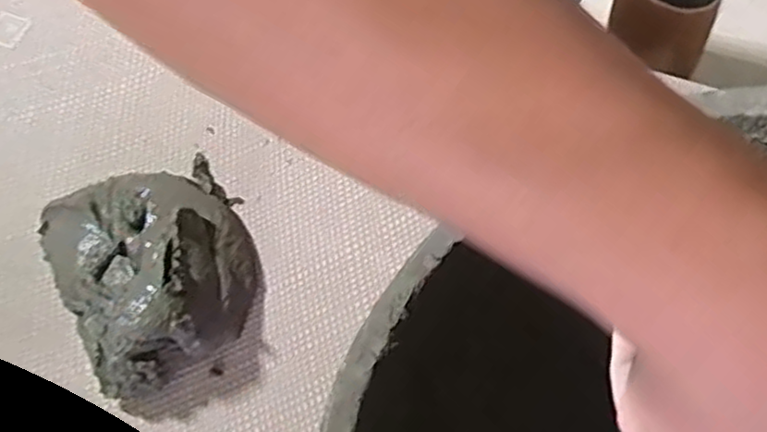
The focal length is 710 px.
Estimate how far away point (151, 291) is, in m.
0.532
